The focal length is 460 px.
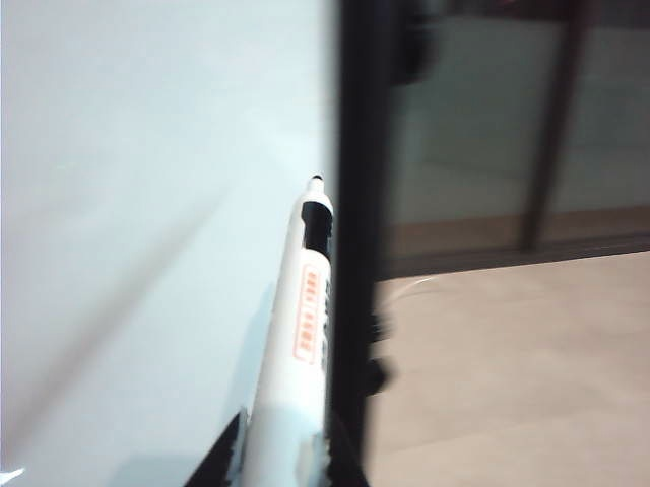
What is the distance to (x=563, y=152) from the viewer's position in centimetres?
216.7

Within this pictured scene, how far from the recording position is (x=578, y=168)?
2.24 meters

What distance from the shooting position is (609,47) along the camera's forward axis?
196.9 cm

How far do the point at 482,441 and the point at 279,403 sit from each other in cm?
151.5

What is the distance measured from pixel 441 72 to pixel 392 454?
1.42 m

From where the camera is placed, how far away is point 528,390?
1.65 m

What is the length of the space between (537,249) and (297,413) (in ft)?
8.33

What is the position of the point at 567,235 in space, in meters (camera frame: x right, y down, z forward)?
(1.235, -0.032, 2.426)

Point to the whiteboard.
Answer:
[123,203]

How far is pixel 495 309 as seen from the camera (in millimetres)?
2098

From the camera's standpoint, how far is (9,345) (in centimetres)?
27.3

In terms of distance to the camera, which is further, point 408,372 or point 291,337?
point 408,372

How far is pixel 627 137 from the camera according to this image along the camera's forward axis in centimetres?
222.3

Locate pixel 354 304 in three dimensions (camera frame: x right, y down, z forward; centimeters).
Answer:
(1.6, 4.3, 31.1)

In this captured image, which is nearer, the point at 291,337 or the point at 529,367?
the point at 291,337

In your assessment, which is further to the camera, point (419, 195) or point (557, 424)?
point (419, 195)

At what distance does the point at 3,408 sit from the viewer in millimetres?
290

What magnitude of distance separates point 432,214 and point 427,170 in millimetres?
228

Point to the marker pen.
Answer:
(306, 336)
